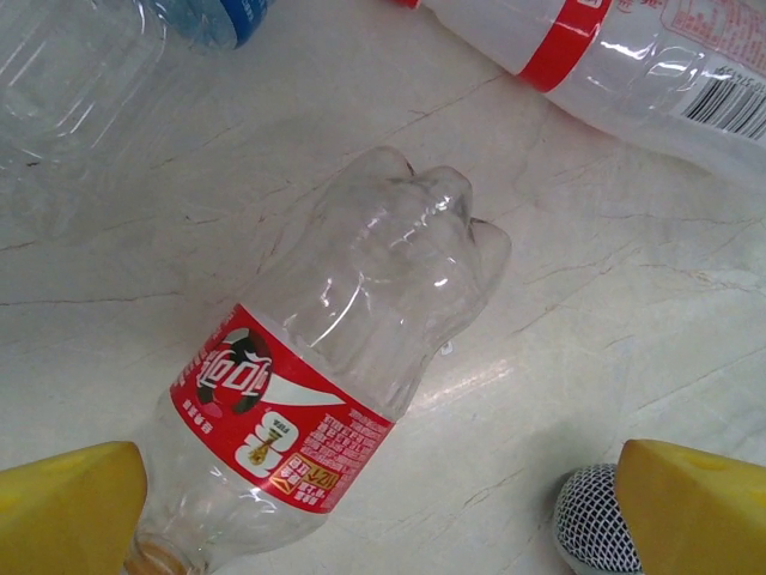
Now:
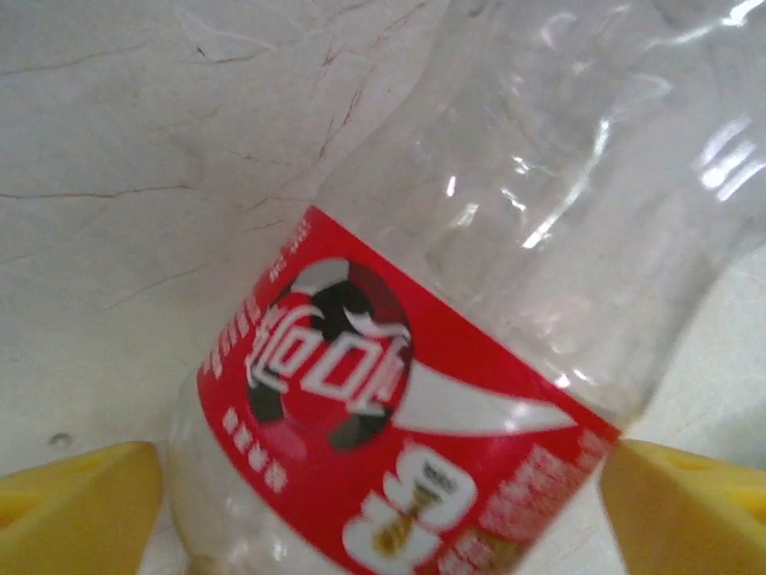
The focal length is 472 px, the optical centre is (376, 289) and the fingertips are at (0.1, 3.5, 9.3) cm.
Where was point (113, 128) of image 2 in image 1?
[134, 261]
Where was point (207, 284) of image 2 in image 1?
[185, 351]
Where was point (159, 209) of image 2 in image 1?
[159, 306]
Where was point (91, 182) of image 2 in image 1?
[119, 292]
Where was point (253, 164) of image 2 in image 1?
[216, 279]
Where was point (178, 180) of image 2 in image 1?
[171, 289]
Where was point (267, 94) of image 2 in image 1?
[226, 239]
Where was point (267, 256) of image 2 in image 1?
[213, 328]
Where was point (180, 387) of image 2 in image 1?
[158, 399]
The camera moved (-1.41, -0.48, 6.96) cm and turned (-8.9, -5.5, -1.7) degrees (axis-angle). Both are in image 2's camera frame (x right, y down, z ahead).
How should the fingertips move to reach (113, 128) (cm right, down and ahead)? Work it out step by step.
Same point in image 1: (134, 261)
Lens distortion: small
Without the rotation = (134, 261) rotated by (8.9, 5.5, 1.7) degrees = (186, 183)
Disparity in x = 186 - 113 = 73 px
Pixels from centre = 186 - 376 = -190 px
Depth = (focal length * move right - pixels from centre * move ahead) / disparity = (472 * (-1.41) - (-190) * 6.96) / 73 = (-665.52 - (-1322.4)) / 73 = 656.88 / 73 = 9.0 cm
Right of the camera = (x - centre x) * depth / focal length = (113 - 376) * 9.0 / 472 = -5.0 cm
Down from the camera = (y - centre y) * depth / focal length = (128 - 289) * 9.0 / 472 = -3.1 cm
From the fingertips = (right, down, depth) - fingertips = (-5.0, -3.1, 9.0) - (0.1, 3.5, 9.3) = (-5.1, -6.6, -0.3) cm
If I closed now, would that point be between the fingertips? no
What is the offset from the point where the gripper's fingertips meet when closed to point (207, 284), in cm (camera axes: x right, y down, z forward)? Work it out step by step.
Same point in image 1: (185, 351)
Lens distortion: small
Without the rotation = (185, 351) rotated by (8.9, 5.5, 1.7) degrees = (237, 272)
Disparity in x = 237 - 207 = 30 px
Pixels from centre = 237 - 376 = -139 px
Depth = (focal length * move right - pixels from centre * move ahead) / disparity = (472 * (-1.41) - (-139) * 6.96) / 30 = (-665.52 - (-967.44)) / 30 = 301.92 / 30 = 10.1 cm
Right of the camera = (x - centre x) * depth / focal length = (207 - 376) * 10.1 / 472 = -3.6 cm
Down from the camera = (y - centre y) * depth / focal length = (284 - 289) * 10.1 / 472 = -0.1 cm
From the fingertips = (right, down, depth) - fingertips = (-3.6, -0.1, 10.1) - (0.1, 3.5, 9.3) = (-3.7, -3.6, 0.8) cm
If I closed now, would that point be between the fingertips? no
